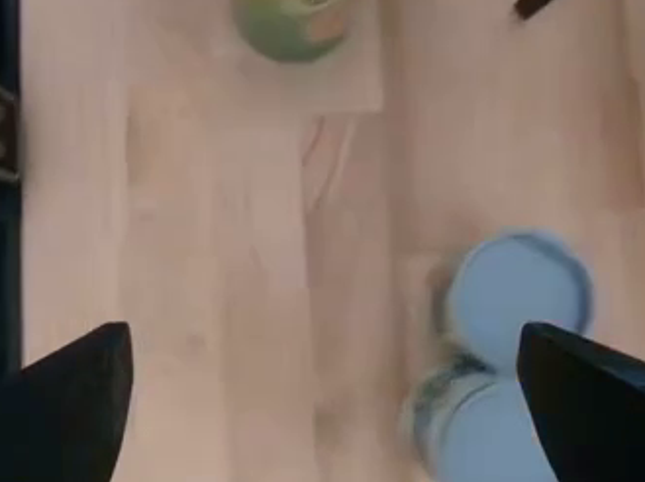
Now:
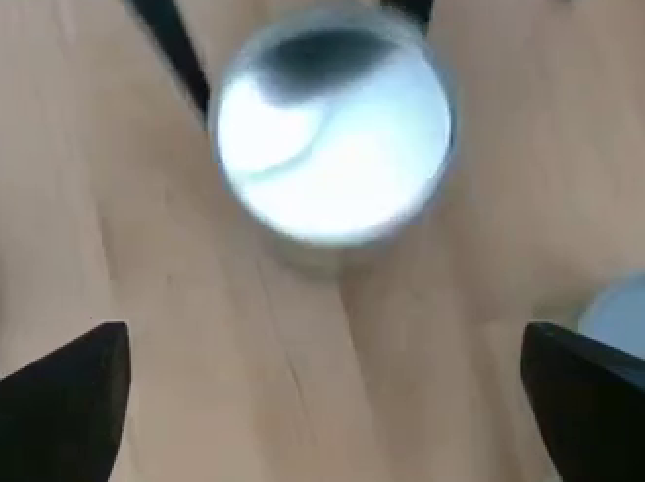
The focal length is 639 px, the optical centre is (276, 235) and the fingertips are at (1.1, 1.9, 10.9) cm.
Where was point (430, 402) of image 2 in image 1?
[353, 303]
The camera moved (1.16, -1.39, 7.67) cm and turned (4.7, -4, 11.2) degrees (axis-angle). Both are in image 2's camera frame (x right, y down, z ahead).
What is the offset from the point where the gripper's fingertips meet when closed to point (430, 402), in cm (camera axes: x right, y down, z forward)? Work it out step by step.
Same point in image 1: (353, 303)
Lens distortion: small
Corrected for the turn = (353, 303) rotated by (-4.7, 4, -11.2) degrees = (417, 336)
Shift in y = 336 - 402 = -66 px
Pixels from centre = 336 - 235 = 101 px
Depth = (focal length * move down - pixels from centre * move ahead) / shift = (639 * (-1.39) - 101 * 7.67) / (-66) = (-888.21 - 774.67) / (-66) = -1662.88 / (-66) = 25.2 cm
Right of the camera = (x - centre x) * depth / focal length = (430 - 276) * 25.2 / 639 = 6.1 cm
Down from the camera = (y - centre y) * depth / focal length = (402 - 235) * 25.2 / 639 = 6.6 cm
From the fingertips = (right, down, depth) - fingertips = (6.1, 6.6, 25.2) - (1.1, 1.9, 10.9) = (5.0, 4.7, 14.3) cm
Is that point where the fingertips would close? no
